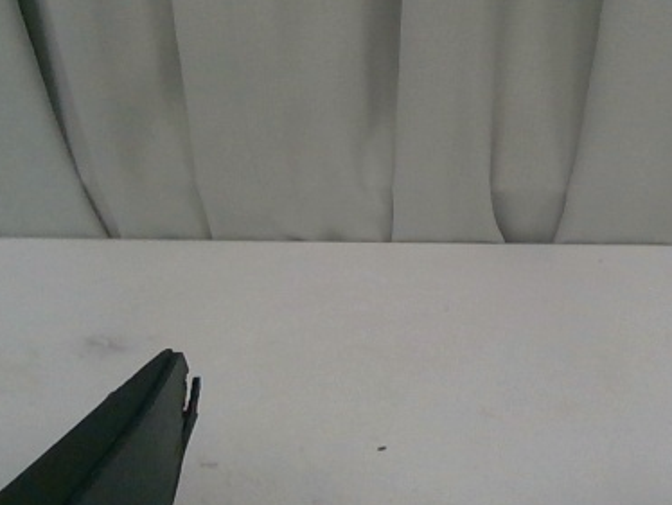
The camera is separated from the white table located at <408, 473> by 0.404 m.
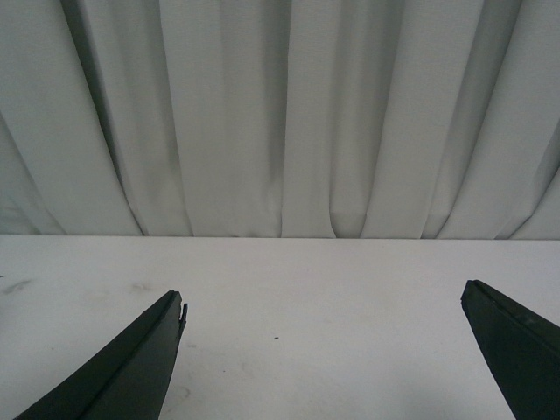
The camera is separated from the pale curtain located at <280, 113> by 0.454 m.
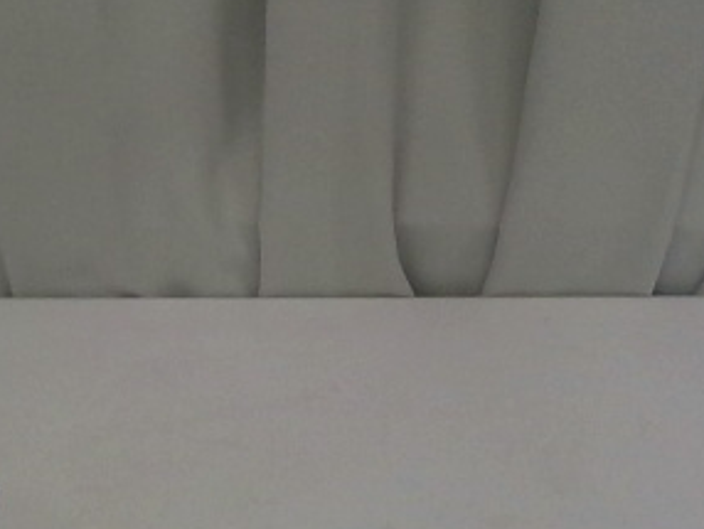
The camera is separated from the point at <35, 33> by 0.443 m.
